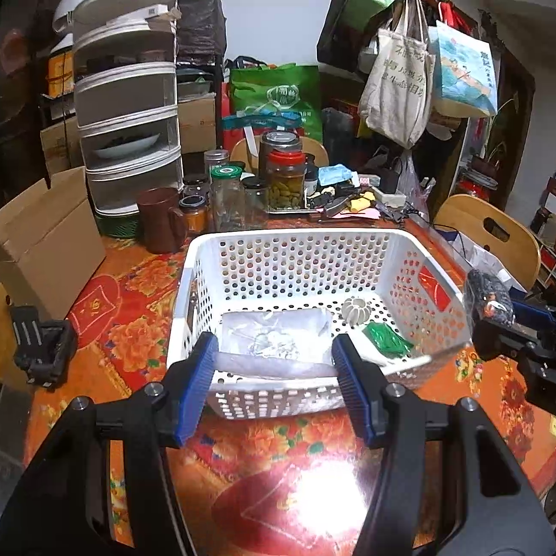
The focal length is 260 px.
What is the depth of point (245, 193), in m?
0.504
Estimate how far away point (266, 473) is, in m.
0.216
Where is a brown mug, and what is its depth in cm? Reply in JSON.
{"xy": [162, 220], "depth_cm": 46.1}
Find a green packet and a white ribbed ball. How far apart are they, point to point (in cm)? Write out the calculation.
Green packet: pixel (386, 338), depth ≈ 33.0 cm
White ribbed ball: pixel (355, 310), depth ≈ 35.1 cm
Difference across the image ≈ 5.6 cm
Depth difference = 35.1 − 33.0 = 2.1 cm
Distance = √(difference across the image² + depth difference²) = √(5.6² + 2.1²) = 6.0 cm
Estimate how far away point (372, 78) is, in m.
0.638
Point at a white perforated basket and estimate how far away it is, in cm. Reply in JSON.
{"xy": [410, 252], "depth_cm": 34.3}
